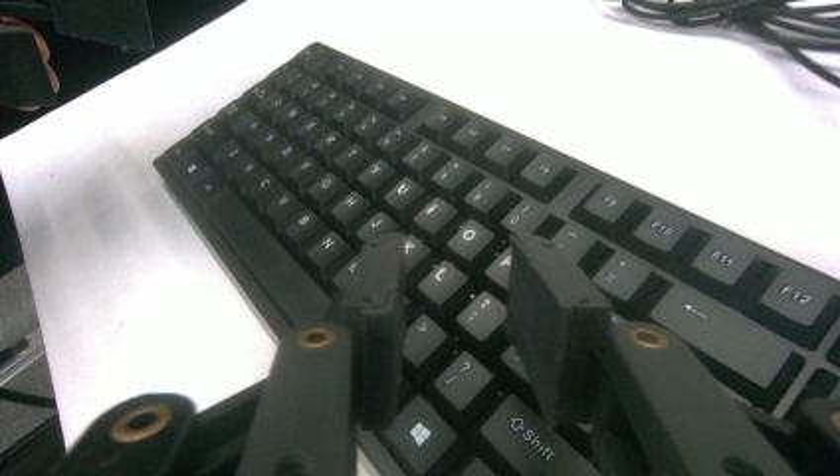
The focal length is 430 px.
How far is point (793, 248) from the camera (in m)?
0.147
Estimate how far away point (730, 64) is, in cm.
20.6
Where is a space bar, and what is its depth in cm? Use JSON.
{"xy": [298, 298], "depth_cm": 16.3}
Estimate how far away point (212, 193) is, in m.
0.214
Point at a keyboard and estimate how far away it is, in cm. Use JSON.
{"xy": [339, 159], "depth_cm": 19.9}
